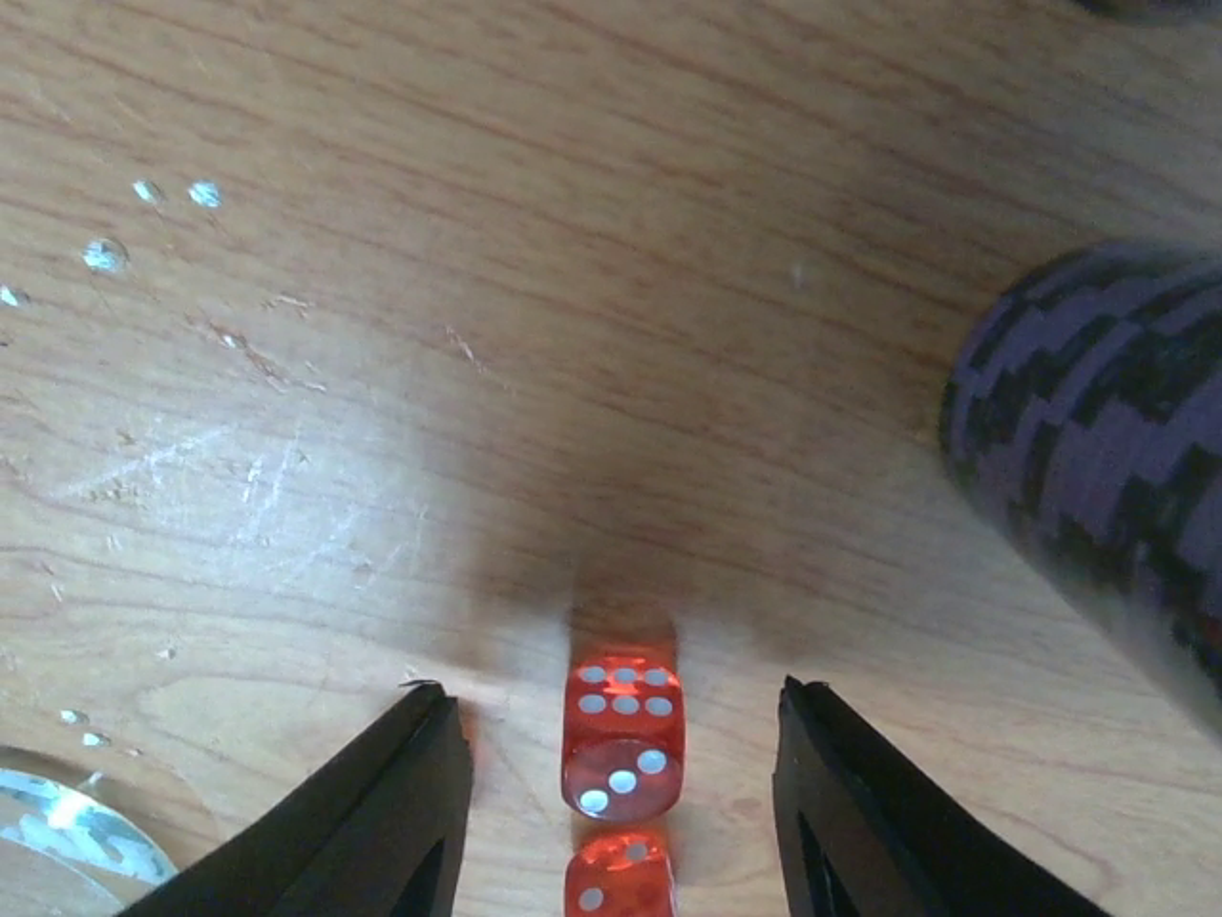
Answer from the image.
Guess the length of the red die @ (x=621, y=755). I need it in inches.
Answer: 0.8 inches
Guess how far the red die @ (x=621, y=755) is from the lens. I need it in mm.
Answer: 93 millimetres
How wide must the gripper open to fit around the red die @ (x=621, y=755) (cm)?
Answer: 1.5 centimetres
